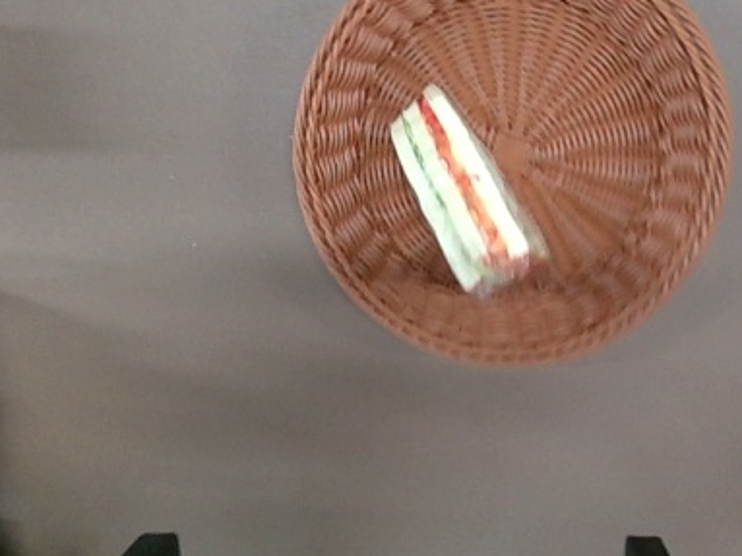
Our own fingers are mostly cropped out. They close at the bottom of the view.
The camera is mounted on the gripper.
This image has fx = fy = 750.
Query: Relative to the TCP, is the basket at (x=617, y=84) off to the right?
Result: yes
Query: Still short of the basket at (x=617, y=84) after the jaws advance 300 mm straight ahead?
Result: yes
